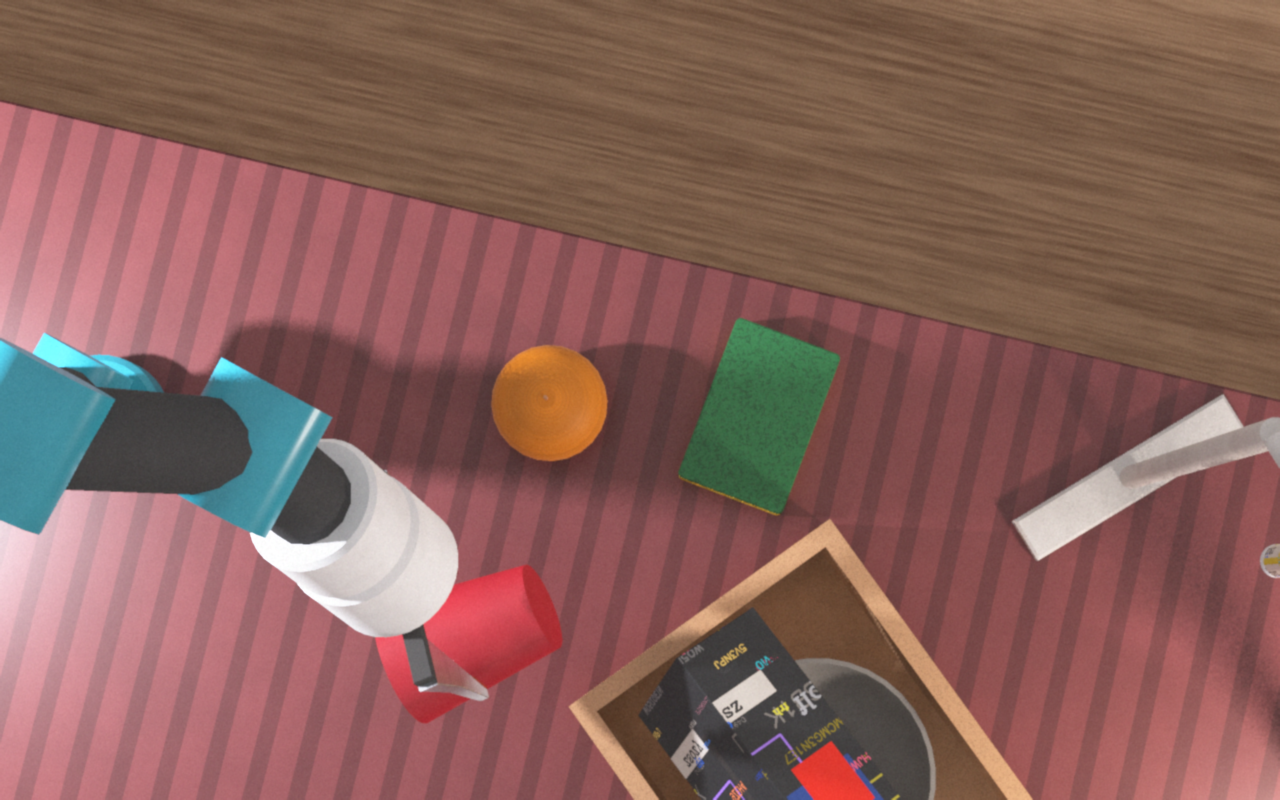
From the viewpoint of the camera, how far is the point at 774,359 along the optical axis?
155.6cm

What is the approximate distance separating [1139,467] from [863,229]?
85.3cm

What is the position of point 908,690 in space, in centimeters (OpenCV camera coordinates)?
(17.4, 18.8, 156.0)

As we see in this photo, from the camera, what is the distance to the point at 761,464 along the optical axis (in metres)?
1.550

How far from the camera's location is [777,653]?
55.94 inches

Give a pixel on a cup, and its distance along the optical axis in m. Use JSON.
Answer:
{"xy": [479, 636], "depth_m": 1.363}

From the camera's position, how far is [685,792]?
1.557 metres

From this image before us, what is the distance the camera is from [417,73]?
2.338 metres

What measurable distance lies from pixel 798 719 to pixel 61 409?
54.4cm

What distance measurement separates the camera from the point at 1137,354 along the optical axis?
2298 mm

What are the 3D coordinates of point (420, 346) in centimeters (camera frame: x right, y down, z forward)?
(-14.5, -3.5, 159.0)

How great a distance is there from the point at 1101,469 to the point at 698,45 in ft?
2.947

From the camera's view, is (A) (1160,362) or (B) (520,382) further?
(A) (1160,362)

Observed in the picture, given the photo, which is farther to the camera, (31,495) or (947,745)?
(947,745)

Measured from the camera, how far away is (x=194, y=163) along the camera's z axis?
1.604 m

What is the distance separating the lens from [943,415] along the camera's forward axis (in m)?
1.578

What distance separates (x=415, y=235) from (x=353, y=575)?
0.424 m

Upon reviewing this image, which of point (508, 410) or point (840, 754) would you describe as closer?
point (840, 754)
